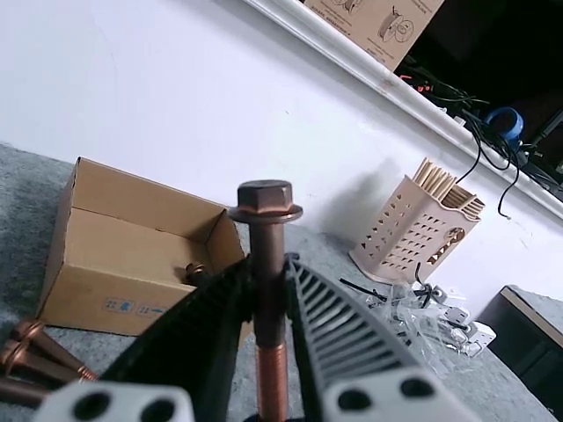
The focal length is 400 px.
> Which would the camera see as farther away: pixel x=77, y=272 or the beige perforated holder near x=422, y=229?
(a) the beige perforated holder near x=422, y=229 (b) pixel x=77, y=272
a
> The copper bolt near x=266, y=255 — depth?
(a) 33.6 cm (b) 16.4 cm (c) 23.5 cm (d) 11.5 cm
d
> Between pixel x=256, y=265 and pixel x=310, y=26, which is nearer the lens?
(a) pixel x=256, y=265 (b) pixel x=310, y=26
a
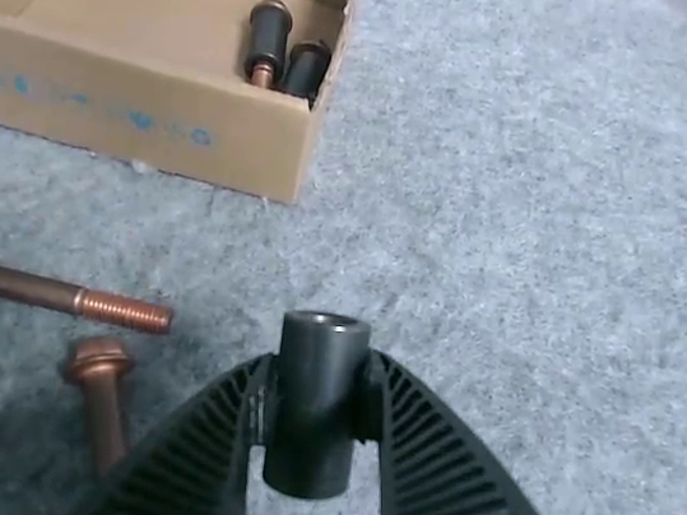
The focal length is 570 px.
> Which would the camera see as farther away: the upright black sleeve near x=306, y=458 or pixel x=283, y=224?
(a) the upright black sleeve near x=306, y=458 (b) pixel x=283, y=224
b
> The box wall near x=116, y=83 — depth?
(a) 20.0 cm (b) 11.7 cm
a
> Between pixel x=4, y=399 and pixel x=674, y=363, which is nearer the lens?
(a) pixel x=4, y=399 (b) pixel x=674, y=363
a
